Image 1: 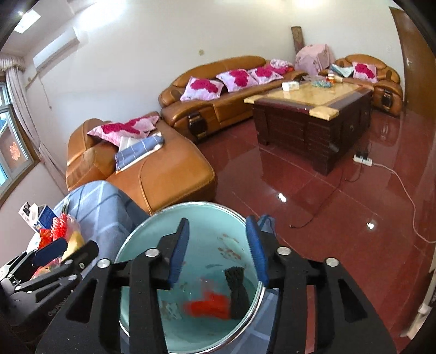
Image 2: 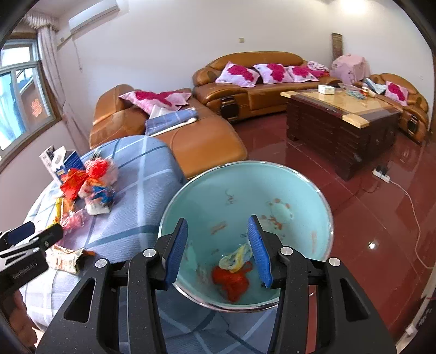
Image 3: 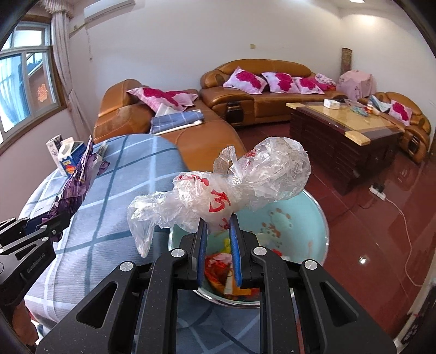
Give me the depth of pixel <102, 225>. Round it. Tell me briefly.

0.2 m or so.

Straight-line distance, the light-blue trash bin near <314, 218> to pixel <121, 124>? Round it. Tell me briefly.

Looks like 1.2 m.

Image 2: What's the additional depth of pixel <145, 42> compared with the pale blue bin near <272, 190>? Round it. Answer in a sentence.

My estimate is 1.4 m.

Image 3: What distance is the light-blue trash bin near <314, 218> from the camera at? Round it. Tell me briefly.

About 0.2 m from the camera.

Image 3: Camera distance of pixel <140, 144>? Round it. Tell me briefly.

Roughly 0.4 m.

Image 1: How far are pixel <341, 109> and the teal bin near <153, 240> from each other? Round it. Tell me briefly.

~1.1 m

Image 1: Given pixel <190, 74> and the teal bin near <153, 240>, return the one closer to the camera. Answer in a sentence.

The closer one is the teal bin near <153, 240>.

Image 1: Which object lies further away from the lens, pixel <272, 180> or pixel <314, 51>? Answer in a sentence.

Pixel <314, 51>, it's more distant.

